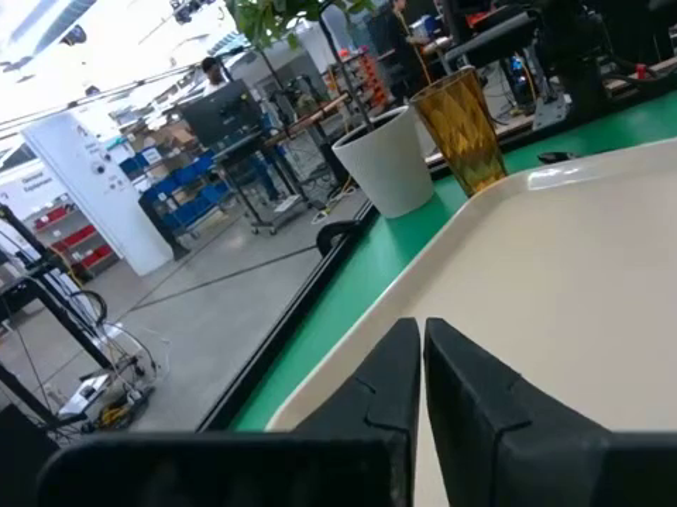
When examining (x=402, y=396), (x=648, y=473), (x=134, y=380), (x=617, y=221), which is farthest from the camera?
(x=134, y=380)

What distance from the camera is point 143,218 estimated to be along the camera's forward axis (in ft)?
20.508

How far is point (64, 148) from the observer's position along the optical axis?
226.61 inches

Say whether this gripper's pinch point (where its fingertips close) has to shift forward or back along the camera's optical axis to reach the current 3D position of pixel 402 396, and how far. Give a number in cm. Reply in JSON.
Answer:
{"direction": "back", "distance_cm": 4.1}

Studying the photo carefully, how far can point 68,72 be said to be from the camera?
6028 millimetres

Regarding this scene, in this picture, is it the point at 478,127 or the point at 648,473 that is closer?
the point at 648,473

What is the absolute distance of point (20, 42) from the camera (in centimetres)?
561.0

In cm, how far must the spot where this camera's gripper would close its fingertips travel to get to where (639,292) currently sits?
30.5

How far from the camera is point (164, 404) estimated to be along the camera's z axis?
296.5cm

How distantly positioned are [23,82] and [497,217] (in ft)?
22.472

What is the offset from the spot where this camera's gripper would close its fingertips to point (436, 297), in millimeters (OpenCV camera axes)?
(84, 27, 366)

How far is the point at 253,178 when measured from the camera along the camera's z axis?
242.51 inches

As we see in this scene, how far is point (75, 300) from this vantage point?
3.389 meters

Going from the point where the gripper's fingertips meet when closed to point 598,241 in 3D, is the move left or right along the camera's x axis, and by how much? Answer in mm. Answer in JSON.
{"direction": "right", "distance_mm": 226}

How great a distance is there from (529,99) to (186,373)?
293.9 cm

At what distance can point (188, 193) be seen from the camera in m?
6.407

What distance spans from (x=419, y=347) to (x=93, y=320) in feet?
12.929

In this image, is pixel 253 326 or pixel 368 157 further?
pixel 253 326

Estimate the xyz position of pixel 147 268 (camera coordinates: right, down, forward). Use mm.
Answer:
(-2525, 198, 6304)

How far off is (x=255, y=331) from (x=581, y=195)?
2910 mm

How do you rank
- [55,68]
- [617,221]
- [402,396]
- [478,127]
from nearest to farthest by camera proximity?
1. [402,396]
2. [617,221]
3. [478,127]
4. [55,68]

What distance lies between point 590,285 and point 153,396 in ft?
10.782

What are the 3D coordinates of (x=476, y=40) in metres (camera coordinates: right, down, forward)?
(0.386, -0.598, 1.248)

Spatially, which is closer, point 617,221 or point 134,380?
point 617,221

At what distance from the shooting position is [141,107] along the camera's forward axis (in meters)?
6.394

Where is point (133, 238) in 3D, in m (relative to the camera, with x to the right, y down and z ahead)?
(-2.661, -0.193, 6.201)

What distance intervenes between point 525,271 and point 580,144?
31.8cm
